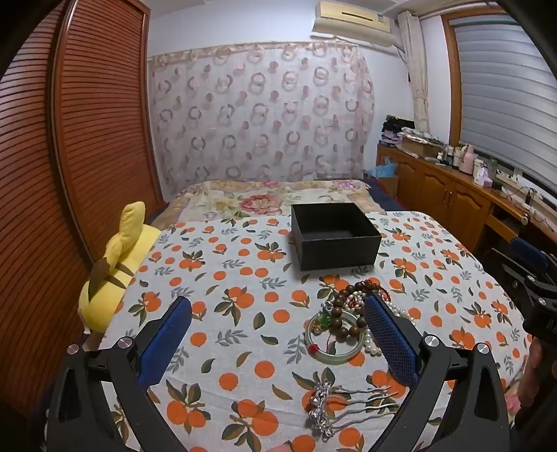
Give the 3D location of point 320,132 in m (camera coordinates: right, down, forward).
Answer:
(0.428, -1.071, 1.985)

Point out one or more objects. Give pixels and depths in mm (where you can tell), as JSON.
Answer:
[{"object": "slatted wooden wardrobe", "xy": [87, 139]}, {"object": "orange-print cloth", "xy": [244, 278], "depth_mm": 315}, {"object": "empty black box", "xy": [335, 233]}, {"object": "silver hair comb", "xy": [334, 407], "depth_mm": 153}, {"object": "pearl necklace", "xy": [371, 346]}, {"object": "pale green bangle", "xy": [331, 351]}]

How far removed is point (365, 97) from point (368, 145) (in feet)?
1.829

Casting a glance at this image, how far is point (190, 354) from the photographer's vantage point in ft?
0.668

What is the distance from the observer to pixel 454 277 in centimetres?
28.5

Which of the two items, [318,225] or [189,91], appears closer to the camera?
[318,225]

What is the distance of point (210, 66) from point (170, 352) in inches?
91.47

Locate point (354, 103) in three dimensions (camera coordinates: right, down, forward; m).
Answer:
(0.789, -1.378, 1.796)

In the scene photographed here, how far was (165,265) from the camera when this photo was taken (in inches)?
13.48

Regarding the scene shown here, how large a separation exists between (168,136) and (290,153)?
130.4 cm

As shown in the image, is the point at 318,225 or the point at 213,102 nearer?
the point at 318,225

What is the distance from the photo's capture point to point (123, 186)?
813mm

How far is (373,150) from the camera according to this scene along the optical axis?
83.51 inches

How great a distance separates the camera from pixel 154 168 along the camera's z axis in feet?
3.757

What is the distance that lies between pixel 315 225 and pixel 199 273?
0.236 meters

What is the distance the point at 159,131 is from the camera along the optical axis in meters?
1.785

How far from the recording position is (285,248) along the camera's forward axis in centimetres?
38.1

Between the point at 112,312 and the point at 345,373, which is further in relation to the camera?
the point at 112,312
